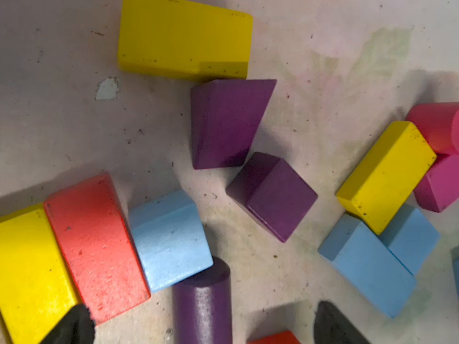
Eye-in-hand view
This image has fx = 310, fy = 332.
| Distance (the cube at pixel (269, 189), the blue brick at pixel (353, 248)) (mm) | 73 |
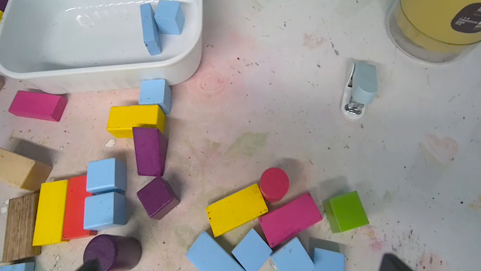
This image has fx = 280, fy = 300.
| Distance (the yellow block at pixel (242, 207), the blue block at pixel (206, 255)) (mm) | 56 |
